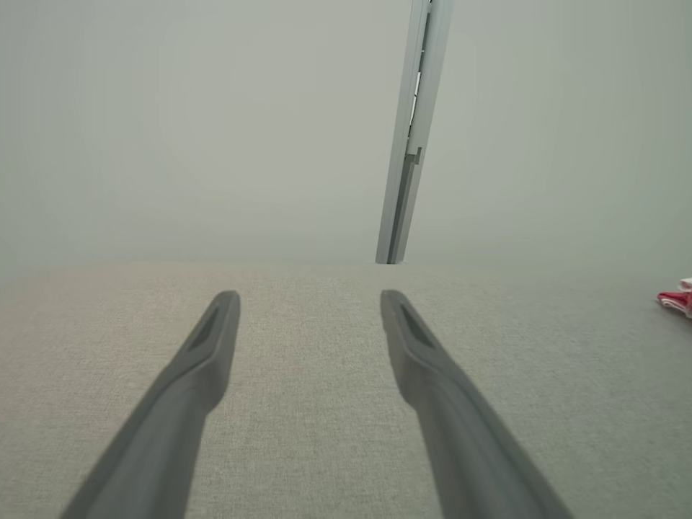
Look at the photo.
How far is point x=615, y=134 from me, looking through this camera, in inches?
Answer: Around 30.1 inches.
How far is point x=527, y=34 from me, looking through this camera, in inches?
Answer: Around 26.0 inches.
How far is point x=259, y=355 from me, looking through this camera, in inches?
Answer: Around 11.9 inches.
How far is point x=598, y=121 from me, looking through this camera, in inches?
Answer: Around 29.5 inches.
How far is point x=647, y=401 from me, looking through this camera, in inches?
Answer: Around 11.9 inches.
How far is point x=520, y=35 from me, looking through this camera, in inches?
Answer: Around 25.9 inches.
